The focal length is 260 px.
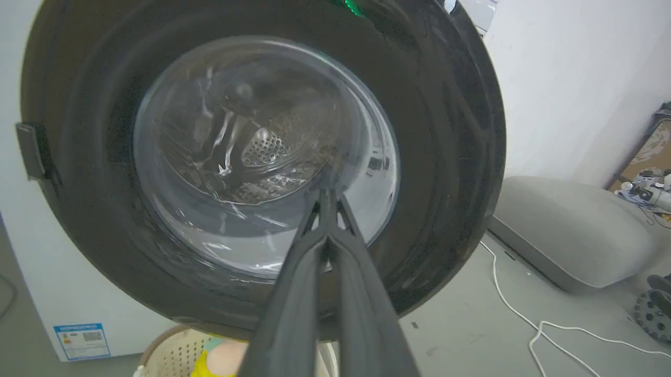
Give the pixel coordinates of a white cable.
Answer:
(539, 330)

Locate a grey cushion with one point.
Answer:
[566, 231]

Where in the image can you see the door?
[445, 130]

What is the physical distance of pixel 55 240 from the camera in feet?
1.061
